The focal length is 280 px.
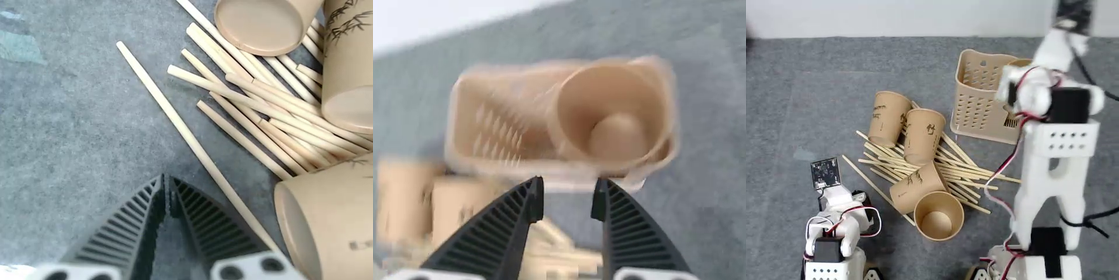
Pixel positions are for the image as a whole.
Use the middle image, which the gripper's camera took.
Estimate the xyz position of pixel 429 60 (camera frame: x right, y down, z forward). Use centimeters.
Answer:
(-18.8, -11.5, 41.9)

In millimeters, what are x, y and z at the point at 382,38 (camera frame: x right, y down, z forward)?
(-253, -146, 415)

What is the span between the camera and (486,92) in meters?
0.226

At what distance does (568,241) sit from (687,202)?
0.135 m

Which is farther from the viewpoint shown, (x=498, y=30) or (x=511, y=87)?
(x=498, y=30)

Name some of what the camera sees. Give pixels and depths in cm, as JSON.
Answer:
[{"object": "basket", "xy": [500, 131], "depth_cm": 26.1}]

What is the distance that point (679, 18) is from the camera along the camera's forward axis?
365mm

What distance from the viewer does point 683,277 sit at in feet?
0.246

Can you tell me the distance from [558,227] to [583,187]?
5.2cm

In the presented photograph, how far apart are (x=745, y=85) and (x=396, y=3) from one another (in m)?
0.436

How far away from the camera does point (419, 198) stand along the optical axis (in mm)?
318

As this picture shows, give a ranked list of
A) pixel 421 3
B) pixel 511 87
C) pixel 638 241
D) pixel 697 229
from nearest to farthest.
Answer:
pixel 638 241 < pixel 511 87 < pixel 697 229 < pixel 421 3

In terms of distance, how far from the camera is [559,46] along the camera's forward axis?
38.5 centimetres

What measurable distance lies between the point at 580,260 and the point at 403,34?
1.274ft

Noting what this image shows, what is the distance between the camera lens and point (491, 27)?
0.416 m

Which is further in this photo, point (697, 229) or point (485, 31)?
point (485, 31)

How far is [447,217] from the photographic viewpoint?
0.920 feet

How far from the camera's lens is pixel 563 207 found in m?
0.324
